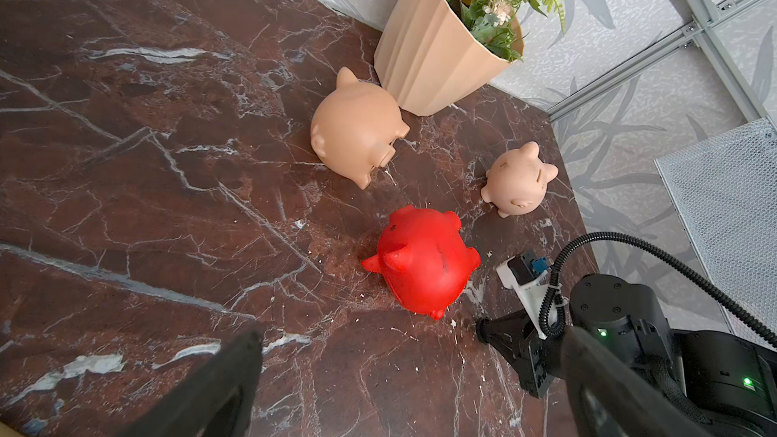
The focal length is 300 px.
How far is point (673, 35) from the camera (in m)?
0.732
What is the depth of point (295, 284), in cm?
32.6
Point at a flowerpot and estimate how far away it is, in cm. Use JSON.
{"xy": [433, 65], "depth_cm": 43.0}
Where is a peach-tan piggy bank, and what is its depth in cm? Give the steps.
Position in the image: (358, 125)
Edges: (331, 169), (382, 88)
Apparent span = √((382 − 331)² + (169 − 88)²) = 96 px
True span ≈ 11.0 cm
Depth = focal length × true span / apparent span = 300 × 11.0 / 96 = 34.4 cm
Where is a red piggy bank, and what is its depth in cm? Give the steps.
Position in the image: (425, 260)
Edges: (396, 298), (453, 212)
Apparent span = √((453 − 396)² + (298 − 212)²) = 103 px
True span ≈ 11.2 cm
Depth = focal length × true span / apparent span = 300 × 11.2 / 103 = 32.6 cm
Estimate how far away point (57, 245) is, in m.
0.234
